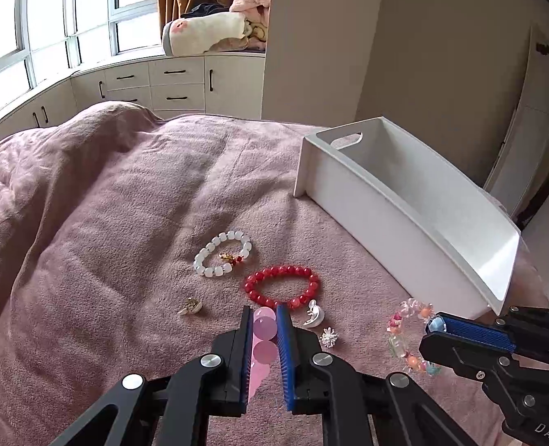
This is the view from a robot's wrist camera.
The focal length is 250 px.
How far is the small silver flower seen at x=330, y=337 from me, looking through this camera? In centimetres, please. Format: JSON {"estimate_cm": 22.7}
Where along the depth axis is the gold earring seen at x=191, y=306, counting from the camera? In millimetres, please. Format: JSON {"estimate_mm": 235}
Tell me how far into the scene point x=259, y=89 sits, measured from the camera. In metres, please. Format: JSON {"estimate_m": 1.194}
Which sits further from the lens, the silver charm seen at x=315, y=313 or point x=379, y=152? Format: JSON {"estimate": "point x=379, y=152"}
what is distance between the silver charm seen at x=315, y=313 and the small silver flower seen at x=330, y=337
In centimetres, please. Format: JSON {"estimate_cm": 2.9}
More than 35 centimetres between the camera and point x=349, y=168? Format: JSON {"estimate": false}
